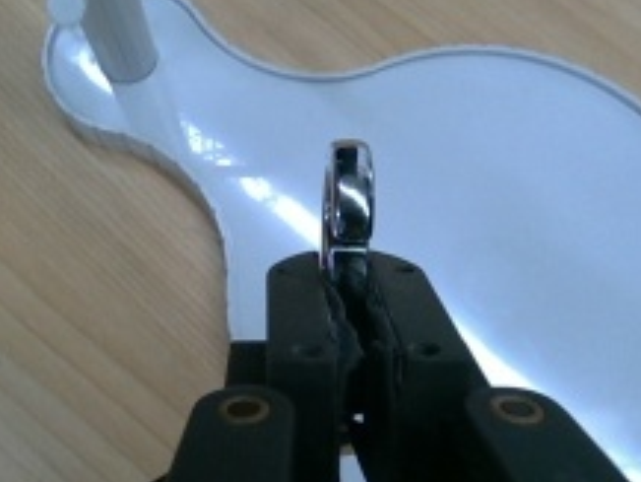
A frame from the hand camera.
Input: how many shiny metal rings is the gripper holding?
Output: one
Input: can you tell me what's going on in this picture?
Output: a black gripper is holding a shiny silver ring over a white curvy-edged board with a post on it, all on a wood-grain surface.
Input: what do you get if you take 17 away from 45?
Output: 28
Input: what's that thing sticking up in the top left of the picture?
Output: a white post
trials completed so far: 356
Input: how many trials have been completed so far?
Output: 356 trials
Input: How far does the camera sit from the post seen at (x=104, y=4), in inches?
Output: 7.1 inches.
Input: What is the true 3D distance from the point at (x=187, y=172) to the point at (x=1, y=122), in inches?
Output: 2.9 inches.
